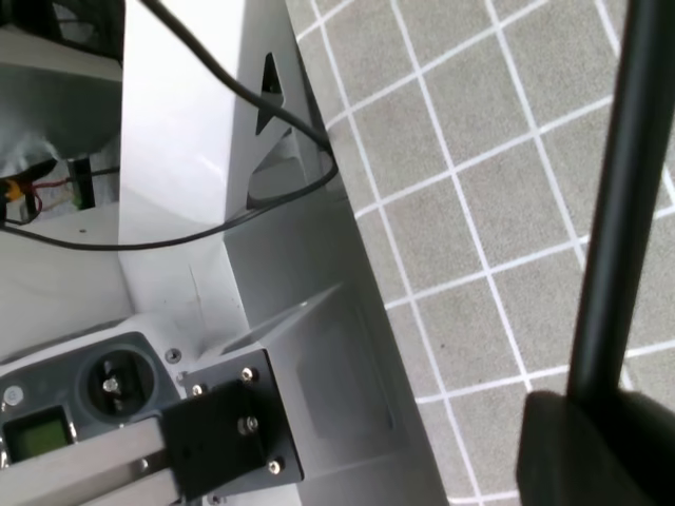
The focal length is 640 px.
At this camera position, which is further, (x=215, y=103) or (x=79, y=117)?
(x=79, y=117)

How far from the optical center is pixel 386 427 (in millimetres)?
550

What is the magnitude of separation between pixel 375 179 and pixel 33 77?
2.769ft

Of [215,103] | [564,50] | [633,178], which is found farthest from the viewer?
[215,103]

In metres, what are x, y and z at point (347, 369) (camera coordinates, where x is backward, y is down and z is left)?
(-0.498, 0.076, -0.016)

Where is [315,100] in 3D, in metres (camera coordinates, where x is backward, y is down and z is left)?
(-0.335, -0.089, 0.006)

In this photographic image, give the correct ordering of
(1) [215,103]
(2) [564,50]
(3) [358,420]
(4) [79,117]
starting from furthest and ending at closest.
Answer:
(4) [79,117]
(3) [358,420]
(1) [215,103]
(2) [564,50]

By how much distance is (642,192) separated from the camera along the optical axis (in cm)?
8.6

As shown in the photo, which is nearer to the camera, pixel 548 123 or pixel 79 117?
pixel 548 123

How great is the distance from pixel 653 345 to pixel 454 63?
147mm

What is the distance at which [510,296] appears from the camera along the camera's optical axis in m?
0.28

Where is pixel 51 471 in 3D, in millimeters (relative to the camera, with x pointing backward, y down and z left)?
(-264, 81, 112)

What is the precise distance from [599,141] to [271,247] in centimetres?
32.7

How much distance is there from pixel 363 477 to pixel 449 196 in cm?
29.3

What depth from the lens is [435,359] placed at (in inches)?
12.17

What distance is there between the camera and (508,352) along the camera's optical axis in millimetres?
288

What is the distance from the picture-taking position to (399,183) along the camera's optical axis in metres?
0.31

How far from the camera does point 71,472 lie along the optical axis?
0.27 meters

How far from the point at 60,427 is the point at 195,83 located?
262 mm

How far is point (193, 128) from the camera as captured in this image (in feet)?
1.45

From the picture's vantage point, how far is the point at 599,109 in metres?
0.26

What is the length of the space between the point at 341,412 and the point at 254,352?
11.3 centimetres

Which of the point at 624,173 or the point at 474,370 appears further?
the point at 474,370
